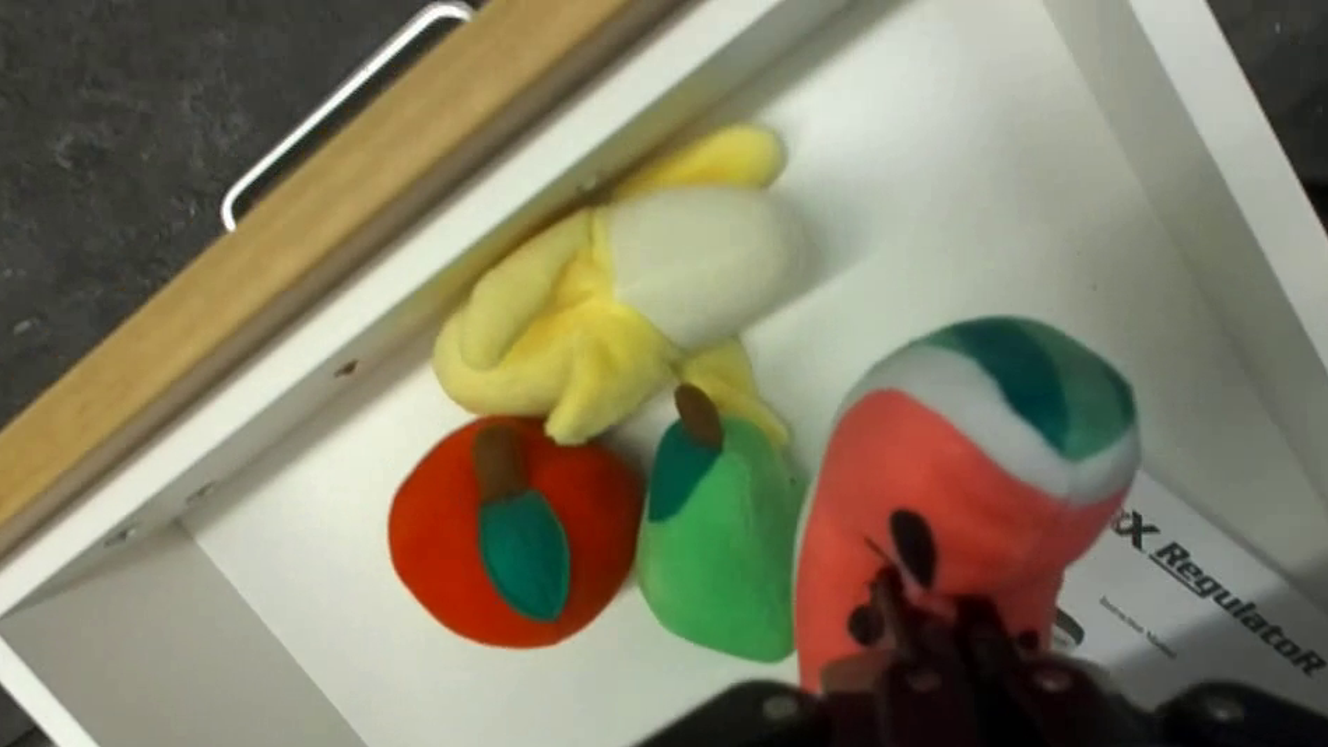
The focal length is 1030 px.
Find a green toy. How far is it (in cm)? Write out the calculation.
Location: (715, 558)
Opposite edges: (712, 649), (729, 416)
Span in pixels = √((729 − 712)² + (649 − 416)²) = 234 px
Real span ≈ 7.6 cm
Depth = focal length × real span ÷ span in pixels = 1030 × 7.6 ÷ 234 = 33.5 cm
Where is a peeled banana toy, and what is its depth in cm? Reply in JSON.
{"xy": [702, 267], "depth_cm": 29.0}
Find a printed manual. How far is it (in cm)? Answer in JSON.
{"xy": [1214, 603], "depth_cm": 35.6}
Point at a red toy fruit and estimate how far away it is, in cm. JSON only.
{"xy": [589, 537], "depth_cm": 33.2}
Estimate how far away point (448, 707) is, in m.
0.43
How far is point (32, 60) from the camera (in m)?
1.12
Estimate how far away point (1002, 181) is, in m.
0.32
